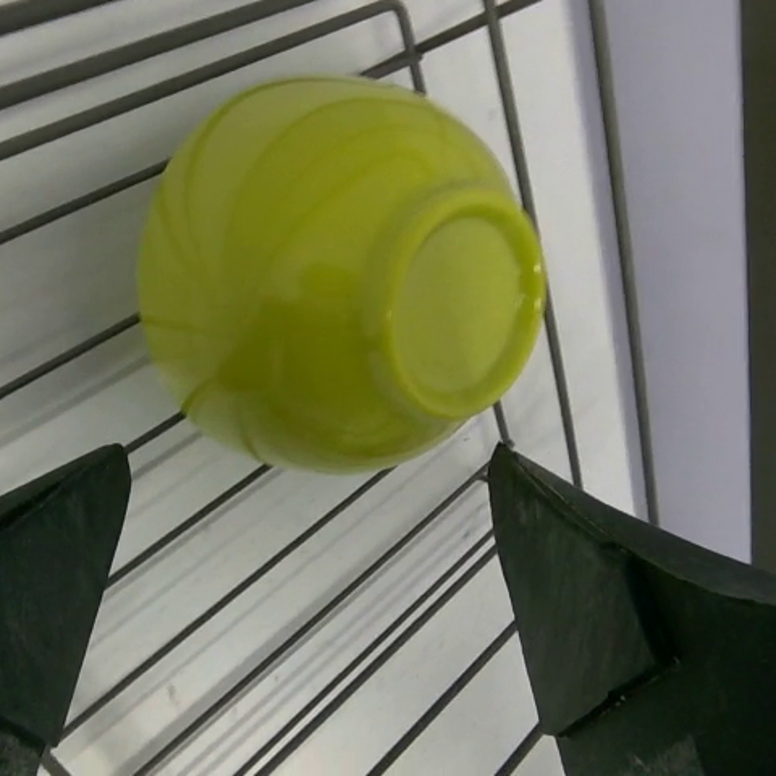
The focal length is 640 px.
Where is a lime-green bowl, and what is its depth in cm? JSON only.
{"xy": [341, 278], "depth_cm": 12.6}
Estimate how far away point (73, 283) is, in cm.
16.8
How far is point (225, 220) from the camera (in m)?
0.133
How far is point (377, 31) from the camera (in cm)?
20.7
